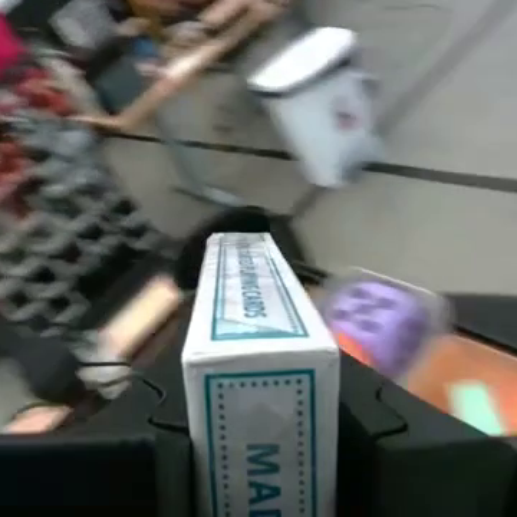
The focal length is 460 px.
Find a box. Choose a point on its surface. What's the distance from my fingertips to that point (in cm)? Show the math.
Where the fingertips would meet: pixel (248, 339), depth: about 10.9 cm
Box: pixel (260, 354), depth: about 5.7 cm
Forward = object depth - fingertip depth = 5.7 - 10.9 = -5.2 cm
Right of the fingertips: about -0.4 cm
Down from the fingertips: about -0.7 cm
Straight-line distance = sqrt(forward^2 + right^2 + down^2) = sqrt((-5.2)^2 + (-0.4)^2 + (-0.7)^2) = 5.3 cm
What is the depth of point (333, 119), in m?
2.055
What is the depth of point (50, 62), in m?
2.153
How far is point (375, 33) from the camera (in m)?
3.304
